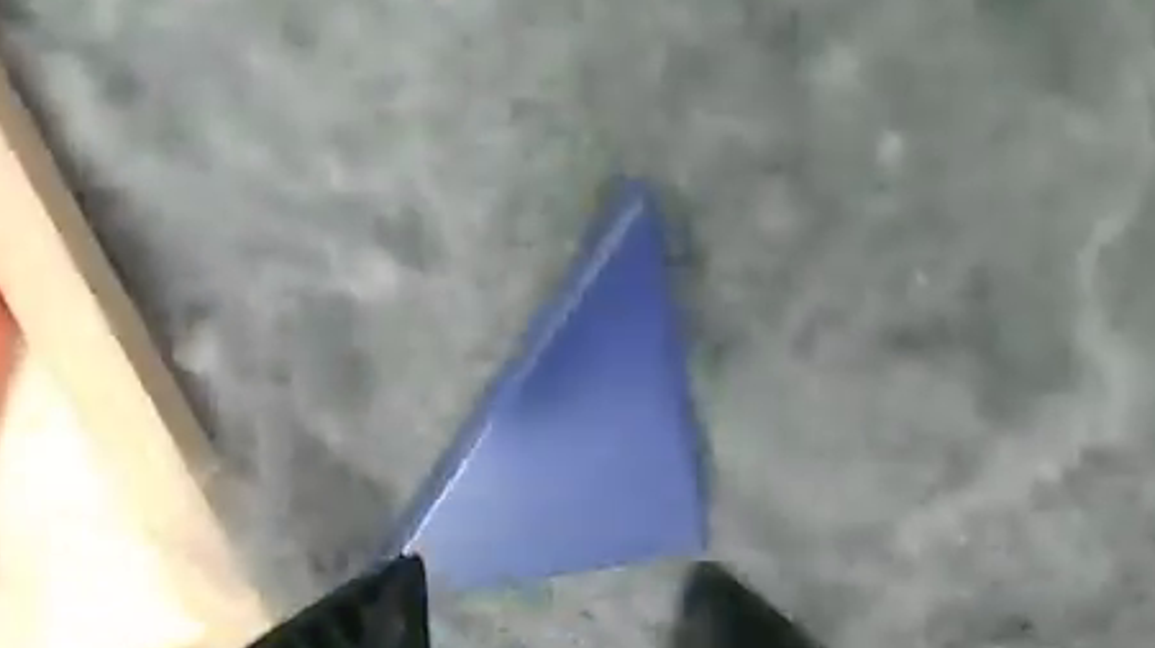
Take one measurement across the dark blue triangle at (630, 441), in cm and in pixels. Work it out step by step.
Actual size ~ 3.1 cm
Edges: (508, 361), (707, 492)
Size in the image = sqrt((707 - 508)**2 + (492 - 361)**2) = 238 px
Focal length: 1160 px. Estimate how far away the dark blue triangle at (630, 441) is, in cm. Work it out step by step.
Depth = focal length * actual size / size in the image = 1160 * 3.1 / 238 = 15.1 cm
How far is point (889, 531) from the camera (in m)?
0.153
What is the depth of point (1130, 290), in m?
0.139
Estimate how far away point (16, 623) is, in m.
0.161
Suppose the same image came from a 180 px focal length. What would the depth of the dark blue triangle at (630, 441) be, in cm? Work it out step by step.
Depth = focal length * actual size / size in the image = 180 * 3.1 / 238 = 2.3 cm
